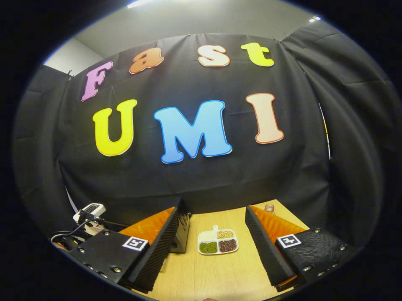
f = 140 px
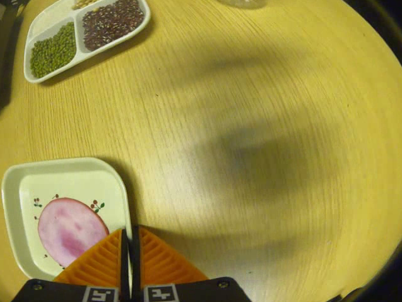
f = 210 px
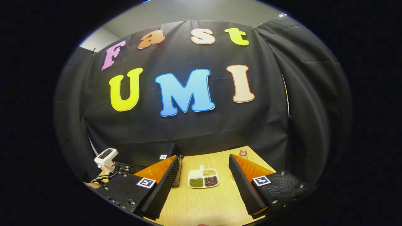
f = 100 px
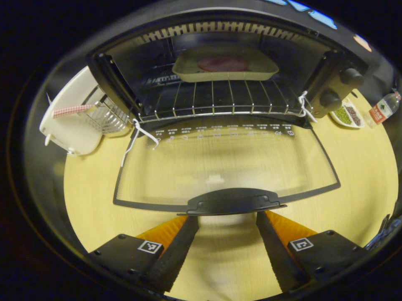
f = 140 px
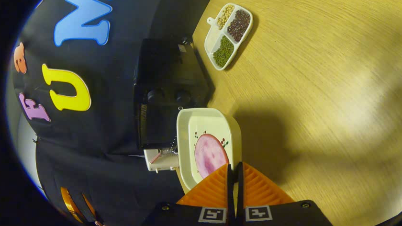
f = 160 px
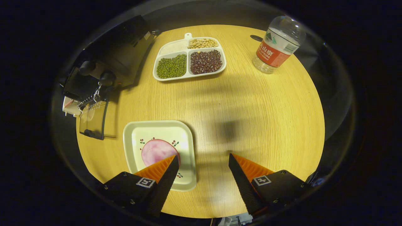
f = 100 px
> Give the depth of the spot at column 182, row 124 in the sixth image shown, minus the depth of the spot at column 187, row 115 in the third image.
-46.7 cm
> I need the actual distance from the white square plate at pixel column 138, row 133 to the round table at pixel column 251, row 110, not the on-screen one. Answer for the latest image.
approx. 22.7 cm
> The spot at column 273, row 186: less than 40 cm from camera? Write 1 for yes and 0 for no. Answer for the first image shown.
0
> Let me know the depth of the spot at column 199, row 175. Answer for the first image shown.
approx. 65.4 cm
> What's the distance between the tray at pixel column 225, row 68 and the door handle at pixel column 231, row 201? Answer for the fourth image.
approx. 21.3 cm
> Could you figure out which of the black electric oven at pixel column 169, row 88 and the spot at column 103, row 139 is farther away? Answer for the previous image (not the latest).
the spot at column 103, row 139
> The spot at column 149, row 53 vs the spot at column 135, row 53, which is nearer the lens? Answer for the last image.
the spot at column 135, row 53
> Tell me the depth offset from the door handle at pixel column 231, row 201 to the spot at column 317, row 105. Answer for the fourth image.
approx. 2.9 cm
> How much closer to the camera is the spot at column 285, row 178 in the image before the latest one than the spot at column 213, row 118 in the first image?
44.7 cm
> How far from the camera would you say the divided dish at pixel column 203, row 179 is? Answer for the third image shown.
approx. 41.4 cm
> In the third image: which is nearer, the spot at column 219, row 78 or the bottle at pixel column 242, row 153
the bottle at pixel column 242, row 153
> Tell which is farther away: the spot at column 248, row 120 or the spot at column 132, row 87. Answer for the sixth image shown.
the spot at column 132, row 87
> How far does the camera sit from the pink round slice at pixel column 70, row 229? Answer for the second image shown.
approx. 13.2 cm
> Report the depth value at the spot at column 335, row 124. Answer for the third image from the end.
approx. 17.8 cm
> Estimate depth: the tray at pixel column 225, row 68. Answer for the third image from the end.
approx. 17.6 cm
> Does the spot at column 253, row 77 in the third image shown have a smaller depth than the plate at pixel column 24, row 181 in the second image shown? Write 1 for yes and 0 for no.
0
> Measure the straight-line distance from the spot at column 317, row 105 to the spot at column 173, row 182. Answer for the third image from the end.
approx. 26.0 cm
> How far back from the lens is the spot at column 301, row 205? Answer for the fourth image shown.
approx. 13.8 cm
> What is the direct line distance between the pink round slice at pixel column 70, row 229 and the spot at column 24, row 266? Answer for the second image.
approx. 9.2 cm
